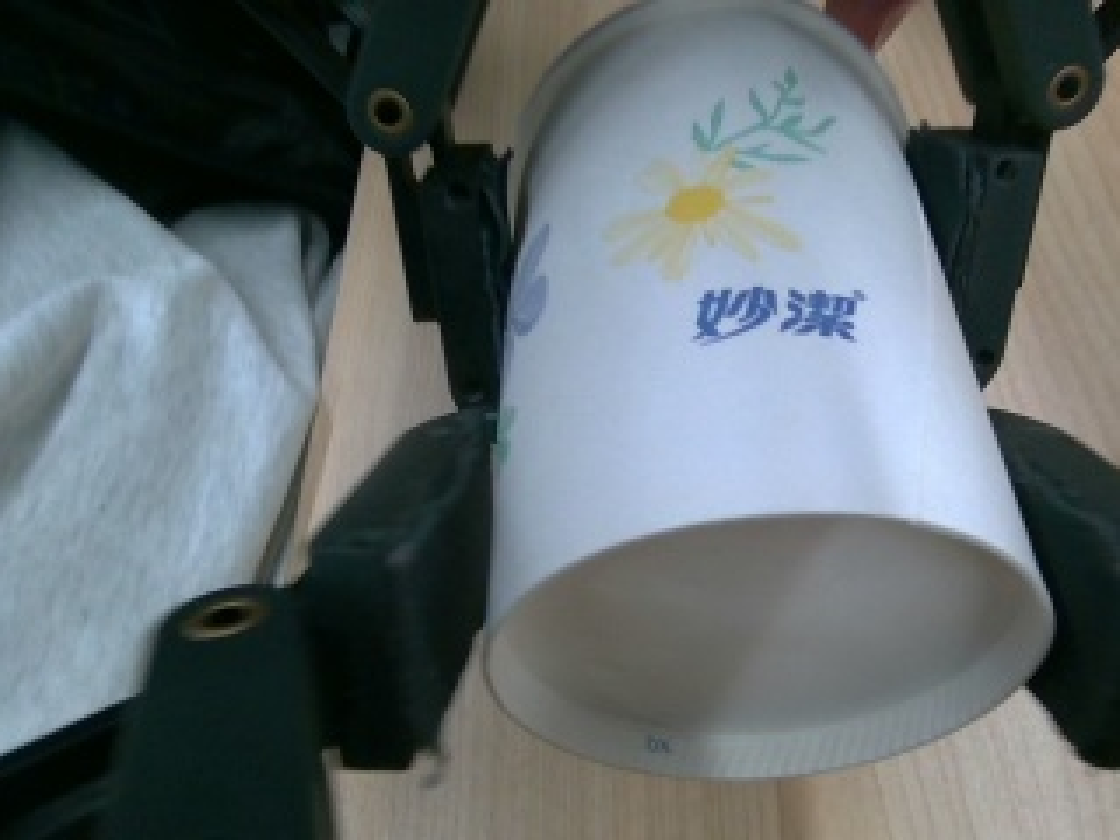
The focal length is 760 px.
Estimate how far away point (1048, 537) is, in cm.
7.3
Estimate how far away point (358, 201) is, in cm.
25.4
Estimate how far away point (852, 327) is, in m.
0.07
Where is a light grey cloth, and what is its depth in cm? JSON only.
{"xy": [120, 344], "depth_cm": 18.3}
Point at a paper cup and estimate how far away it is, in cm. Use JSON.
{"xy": [771, 607], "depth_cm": 7.0}
